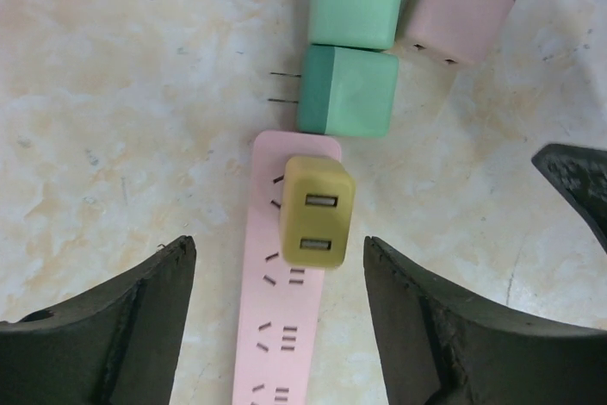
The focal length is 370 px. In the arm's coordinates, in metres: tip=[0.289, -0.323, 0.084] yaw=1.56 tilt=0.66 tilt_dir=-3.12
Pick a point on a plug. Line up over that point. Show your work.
Plug: pixel (317, 204)
Where the gripper would land: (279, 246)
Gap right in the picture ≈ 0.015 m
Gap up in the picture ≈ 0.018 m
Picture right, in the arm's axes = (cos(yaw), sin(yaw)) = (cos(1.56), sin(1.56)) = (0.011, 1.000)
Picture up, in the arm's axes = (-sin(yaw), cos(yaw)) = (-1.000, 0.011)
Move = gap right × picture right + gap up × picture up = 0.015 × (0.011, 1.000) + 0.018 × (-1.000, 0.011) = (-0.018, 0.015) m
Target = tip + move = (0.289, -0.323) + (-0.018, 0.015) = (0.271, -0.308) m
Distance to move = √((-0.018)² + 0.015²) = 0.023 m
Lined up before the move (within 0.02 m)? 0.023 ≥ 0.02, so no
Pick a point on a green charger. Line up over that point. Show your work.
Green charger: pixel (349, 75)
Where the gripper would land: (279, 246)
Gap right in the picture ≈ 0.032 m
Gap up in the picture ≈ 0.070 m
Picture right, in the arm's axes = (cos(yaw), sin(yaw)) = (cos(1.56), sin(1.56)) = (0.011, 1.000)
Picture up, in the arm's axes = (-sin(yaw), cos(yaw)) = (-1.000, 0.011)
Move = gap right × picture right + gap up × picture up = 0.032 × (0.011, 1.000) + 0.070 × (-1.000, 0.011) = (-0.070, 0.033) m
Target = tip + move = (0.289, -0.323) + (-0.070, 0.033) = (0.219, -0.290) m
Distance to move = √((-0.070)² + 0.033²) = 0.077 m
Lined up before the move (within 0.02 m)? 0.077 ≥ 0.02, so no
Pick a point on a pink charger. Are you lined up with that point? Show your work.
Pink charger: pixel (451, 26)
Where the gripper would land: (279, 246)
Gap right in the picture ≈ 0.078 m
Gap up in the picture ≈ 0.093 m
Picture right, in the arm's axes = (cos(yaw), sin(yaw)) = (cos(1.56), sin(1.56)) = (0.011, 1.000)
Picture up, in the arm's axes = (-sin(yaw), cos(yaw)) = (-1.000, 0.011)
Move = gap right × picture right + gap up × picture up = 0.078 × (0.011, 1.000) + 0.093 × (-1.000, 0.011) = (-0.092, 0.079) m
Target = tip + move = (0.289, -0.323) + (-0.092, 0.079) = (0.197, -0.244) m
Distance to move = √((-0.092)² + 0.079²) = 0.121 m
Lined up (within 0.02 m)? 0.121 ≥ 0.02, so no
